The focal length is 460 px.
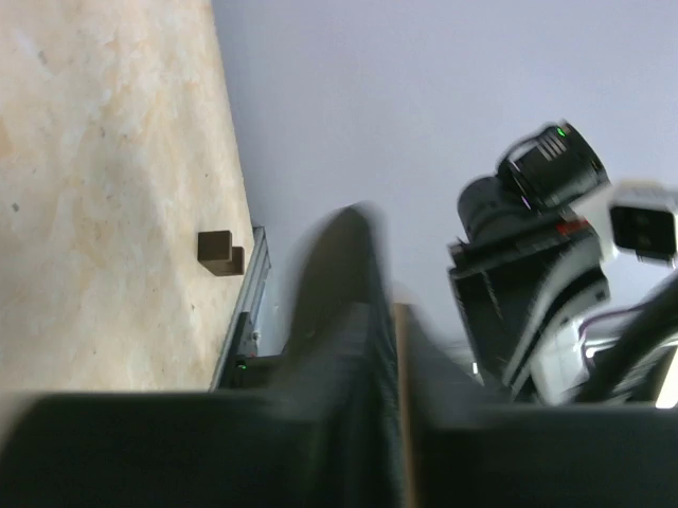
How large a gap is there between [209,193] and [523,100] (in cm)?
47.8

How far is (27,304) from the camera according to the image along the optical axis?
0.22m

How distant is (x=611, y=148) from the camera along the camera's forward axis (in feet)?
2.24

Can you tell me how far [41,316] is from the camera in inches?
8.90

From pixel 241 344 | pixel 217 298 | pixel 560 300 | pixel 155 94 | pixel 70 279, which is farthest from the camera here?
pixel 241 344

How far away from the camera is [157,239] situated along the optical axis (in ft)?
1.19

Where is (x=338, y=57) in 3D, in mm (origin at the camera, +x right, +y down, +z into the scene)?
(0, -277, 647)

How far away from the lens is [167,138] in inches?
15.59

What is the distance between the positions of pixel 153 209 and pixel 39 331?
15.1 cm

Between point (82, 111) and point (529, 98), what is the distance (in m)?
0.60

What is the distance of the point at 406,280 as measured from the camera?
83.3 cm

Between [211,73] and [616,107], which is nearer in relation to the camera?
[211,73]

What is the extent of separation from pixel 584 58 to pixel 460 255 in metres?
0.51

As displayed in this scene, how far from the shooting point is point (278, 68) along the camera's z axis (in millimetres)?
653

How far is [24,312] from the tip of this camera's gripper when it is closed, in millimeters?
167

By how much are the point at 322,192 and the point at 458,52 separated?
0.29 m

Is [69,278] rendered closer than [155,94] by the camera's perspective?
Yes

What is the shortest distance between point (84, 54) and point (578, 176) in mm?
340

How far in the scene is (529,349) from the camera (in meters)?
0.28

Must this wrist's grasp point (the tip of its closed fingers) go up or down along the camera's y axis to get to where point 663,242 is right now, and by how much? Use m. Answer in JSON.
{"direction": "up", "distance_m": 0.027}

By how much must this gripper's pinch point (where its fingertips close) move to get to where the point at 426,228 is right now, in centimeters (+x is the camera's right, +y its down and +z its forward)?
(13.7, -6.4, 63.1)

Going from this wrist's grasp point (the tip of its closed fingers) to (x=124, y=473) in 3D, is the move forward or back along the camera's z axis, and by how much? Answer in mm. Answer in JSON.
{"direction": "back", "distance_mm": 108}

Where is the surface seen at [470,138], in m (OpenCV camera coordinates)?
(0.207, -0.181, 0.700)

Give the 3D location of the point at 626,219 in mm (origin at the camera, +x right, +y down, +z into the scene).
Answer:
(198, -24, 296)

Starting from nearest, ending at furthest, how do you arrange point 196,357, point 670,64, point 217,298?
1. point 196,357
2. point 217,298
3. point 670,64

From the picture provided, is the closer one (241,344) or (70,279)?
(70,279)

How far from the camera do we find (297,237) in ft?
2.61
